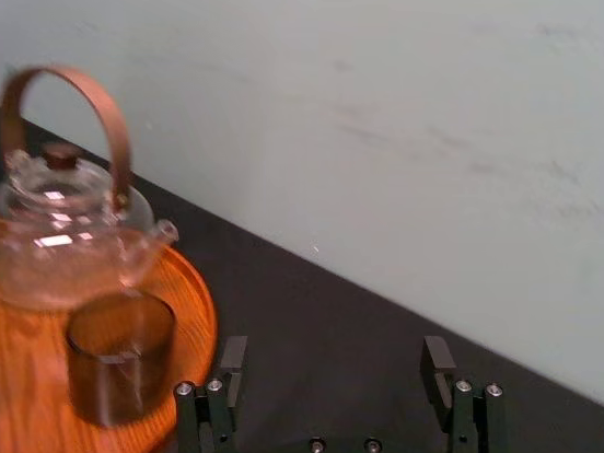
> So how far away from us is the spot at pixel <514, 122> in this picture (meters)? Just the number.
0.357
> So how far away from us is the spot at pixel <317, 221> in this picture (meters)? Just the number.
0.496
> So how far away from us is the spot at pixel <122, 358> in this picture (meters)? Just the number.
0.252
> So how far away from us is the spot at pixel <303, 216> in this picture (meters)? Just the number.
0.505
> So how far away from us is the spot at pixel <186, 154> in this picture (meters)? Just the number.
0.582
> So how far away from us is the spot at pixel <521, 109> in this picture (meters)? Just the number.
0.352
